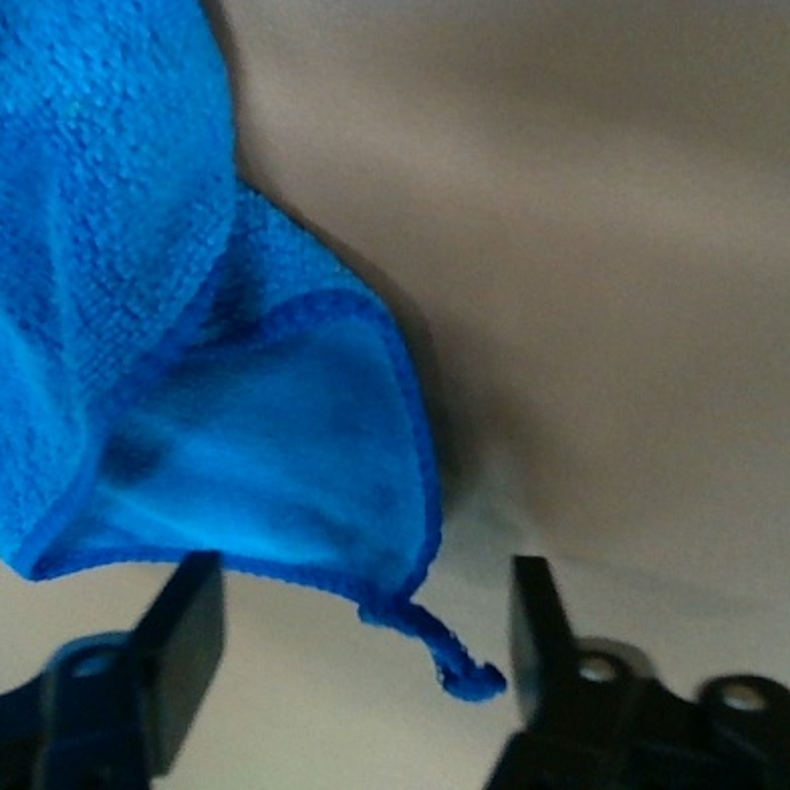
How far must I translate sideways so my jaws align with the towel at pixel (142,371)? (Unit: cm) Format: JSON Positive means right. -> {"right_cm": -3.7}
